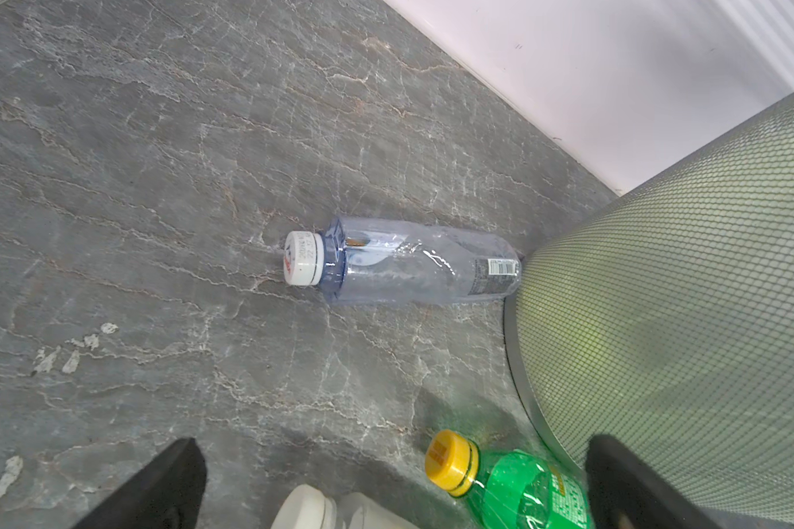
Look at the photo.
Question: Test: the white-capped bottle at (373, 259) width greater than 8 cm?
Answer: No.

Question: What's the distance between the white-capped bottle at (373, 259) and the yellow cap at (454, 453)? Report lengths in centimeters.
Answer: 11.9 cm.

